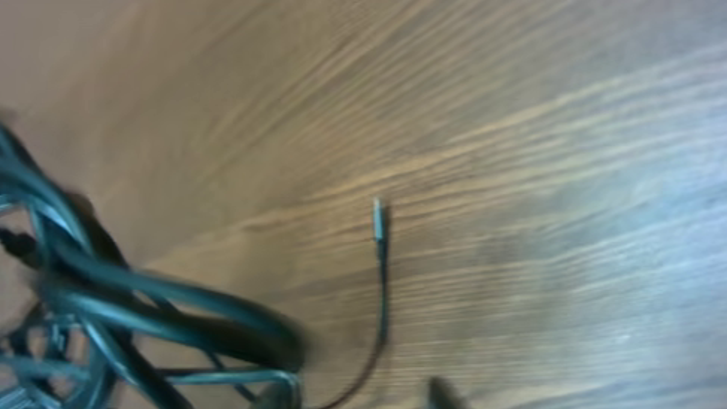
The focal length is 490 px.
<question>Say which is nearer to the lens: point (205, 403) or point (423, 6). Tell me briefly.</question>
<answer>That would be point (423, 6).</answer>
<question>which is deeper point (608, 199) or point (442, 273)
Tell me briefly.</question>
<answer>Point (442, 273), I'd say.</answer>
<question>What's the distance to point (545, 263) from the camera position? Tell me briefly.</question>
<answer>28.0 cm.</answer>
<question>Estimate the distance from the camera to point (718, 55). Tell me briefly.</question>
<answer>The depth is 24.0 cm.</answer>
